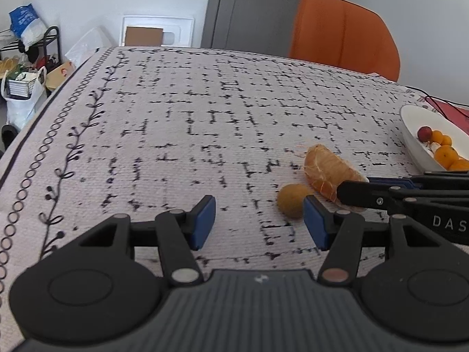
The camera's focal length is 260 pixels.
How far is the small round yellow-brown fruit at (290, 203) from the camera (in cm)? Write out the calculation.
Real span ≈ 2.5 cm
Edges: (285, 215), (299, 184)
Span in the image = √((299 - 285)² + (215 - 184)²) = 34 px
Depth = focal length × real span / span in the image = 260 × 2.5 / 34 = 19.1 cm
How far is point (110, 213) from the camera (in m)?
0.144
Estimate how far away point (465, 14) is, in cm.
72.0
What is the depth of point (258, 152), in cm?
22.9
